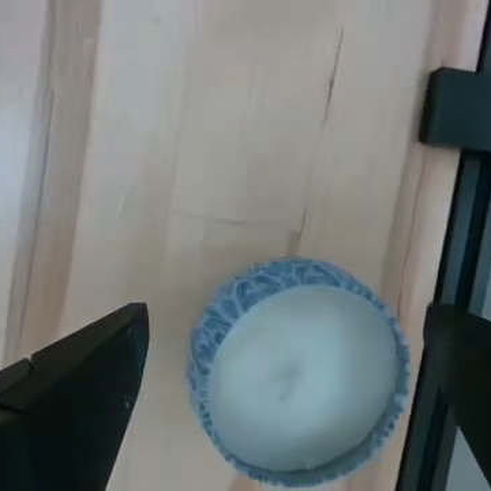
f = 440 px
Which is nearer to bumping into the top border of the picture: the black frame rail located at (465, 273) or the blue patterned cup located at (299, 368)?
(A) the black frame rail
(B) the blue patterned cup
A
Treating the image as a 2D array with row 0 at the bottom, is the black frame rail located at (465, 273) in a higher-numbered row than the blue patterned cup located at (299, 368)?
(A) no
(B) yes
B
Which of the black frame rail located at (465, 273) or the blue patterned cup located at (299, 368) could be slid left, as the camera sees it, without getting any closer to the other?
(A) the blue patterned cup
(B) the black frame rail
A
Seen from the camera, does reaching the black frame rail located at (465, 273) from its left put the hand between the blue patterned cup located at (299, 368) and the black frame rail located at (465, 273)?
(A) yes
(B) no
A
